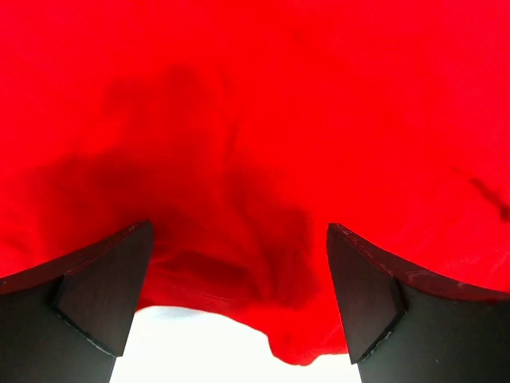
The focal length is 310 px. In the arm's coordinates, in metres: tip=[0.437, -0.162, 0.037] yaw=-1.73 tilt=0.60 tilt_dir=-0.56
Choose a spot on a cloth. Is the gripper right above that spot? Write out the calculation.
Cloth: at (243, 125)
Where the gripper would land: (231, 217)
Gap right in the picture ~ 0.007 m
Gap up in the picture ~ 0.048 m
Picture right, in the arm's axes = (cos(yaw), sin(yaw)) = (cos(-1.73), sin(-1.73)) = (-0.159, -0.987)
Picture up, in the arm's axes = (-sin(yaw), cos(yaw)) = (0.987, -0.159)
Move = gap right * picture right + gap up * picture up = 0.007 * (-0.159, -0.987) + 0.048 * (0.987, -0.159) = (0.046, -0.015) m
Target = tip + move = (0.437, -0.162) + (0.046, -0.015) = (0.483, -0.177) m
Length of the move = sqrt(0.046**2 + (-0.015)**2) = 0.048 m
Lined up (within 0.02 m)? 0.048 >= 0.02, so no
